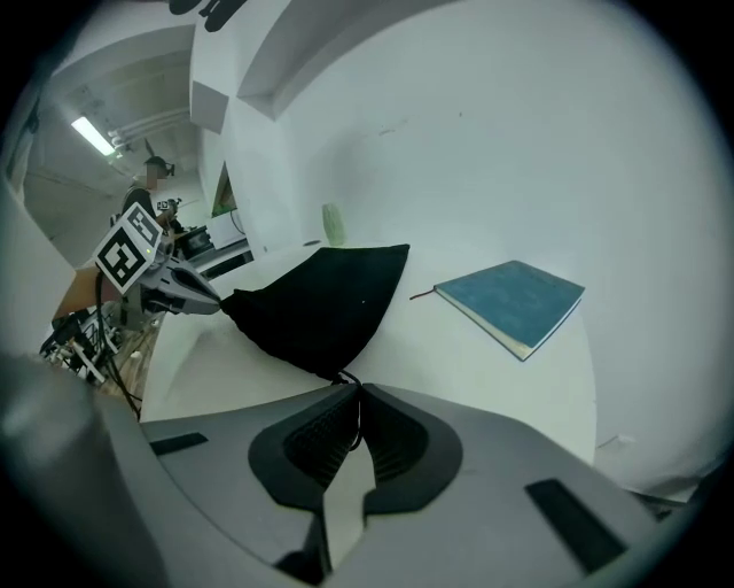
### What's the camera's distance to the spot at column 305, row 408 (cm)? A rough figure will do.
Roughly 7 cm

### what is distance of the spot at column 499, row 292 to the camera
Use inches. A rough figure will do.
Roughly 9 in

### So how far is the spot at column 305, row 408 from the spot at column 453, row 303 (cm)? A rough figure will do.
Roughly 22 cm

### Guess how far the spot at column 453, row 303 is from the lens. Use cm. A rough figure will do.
Roughly 22 cm

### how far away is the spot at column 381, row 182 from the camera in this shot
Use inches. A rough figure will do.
Roughly 16 in

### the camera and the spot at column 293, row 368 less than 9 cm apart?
No

